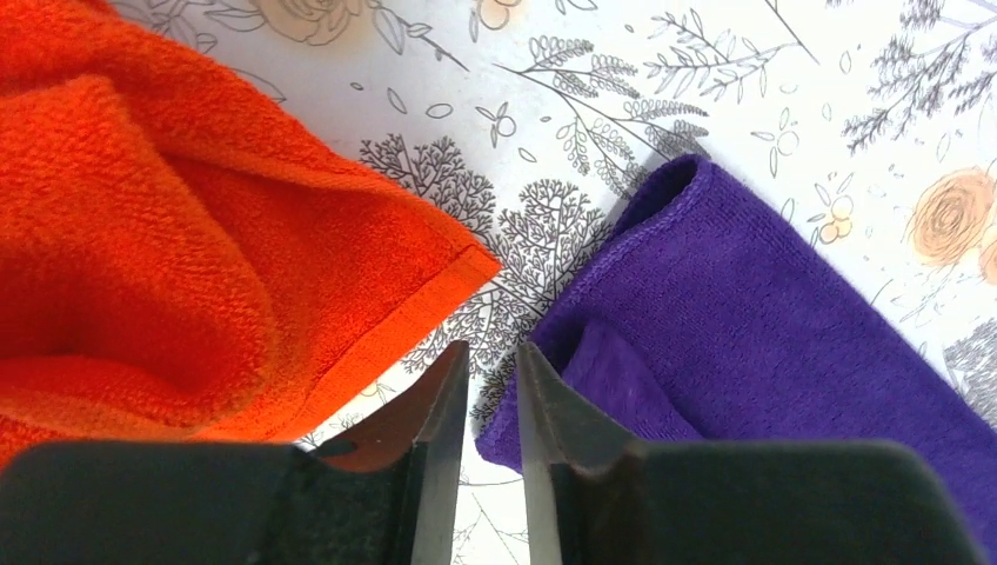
What side-to-side motion aligns the claw with the purple towel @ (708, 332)? Answer: 78 mm to the right
How much does the wrist need to advance for the fingertips to be even with the purple towel? Answer: 25 mm
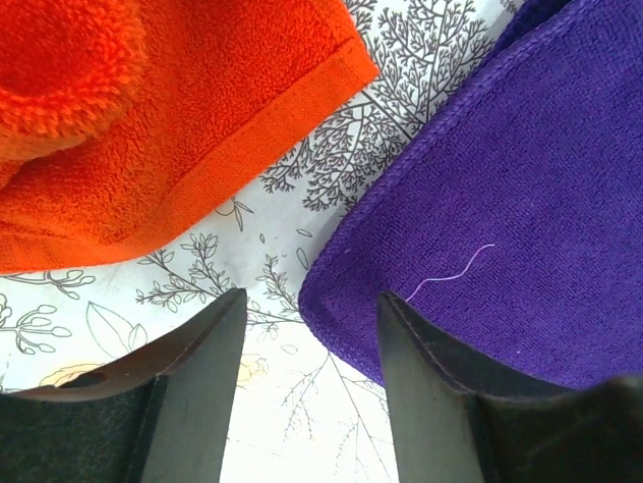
What side-to-side motion aligns the claw with the purple towel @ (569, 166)? Answer: 90 mm to the right
How much does the wrist need to advance for the fingertips to be even with the purple towel? Answer: 38 mm
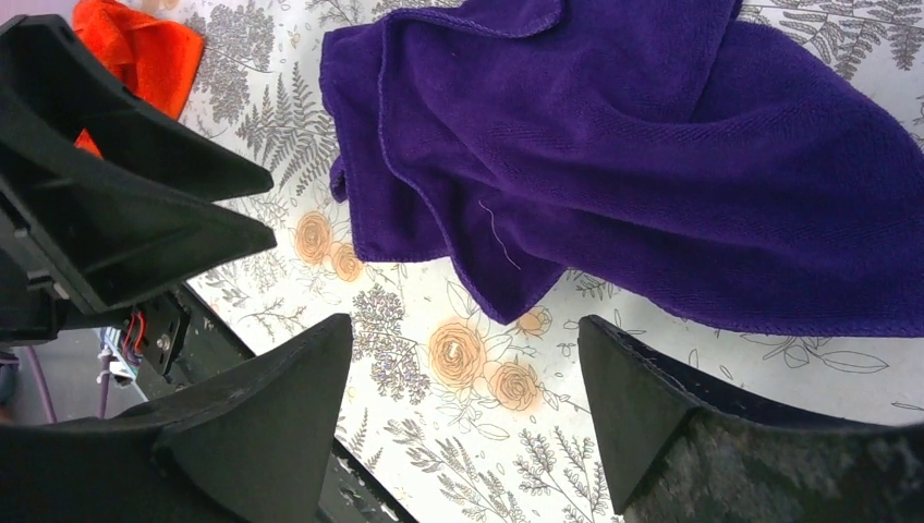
What side-to-side motion aligns the claw with the purple towel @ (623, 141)? Answer: 65 mm to the right
How much does the wrist need to advance for the fingertips to be even with the purple towel? Answer: 82 mm
